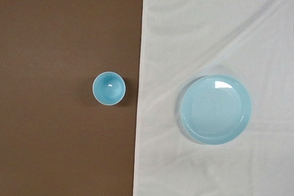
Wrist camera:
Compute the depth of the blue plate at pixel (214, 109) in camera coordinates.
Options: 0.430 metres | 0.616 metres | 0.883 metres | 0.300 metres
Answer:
0.616 metres
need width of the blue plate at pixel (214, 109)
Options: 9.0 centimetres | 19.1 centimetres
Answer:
19.1 centimetres
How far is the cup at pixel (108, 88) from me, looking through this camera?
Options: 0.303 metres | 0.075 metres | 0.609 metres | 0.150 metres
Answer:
0.609 metres
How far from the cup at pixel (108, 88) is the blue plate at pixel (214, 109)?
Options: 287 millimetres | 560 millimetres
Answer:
287 millimetres
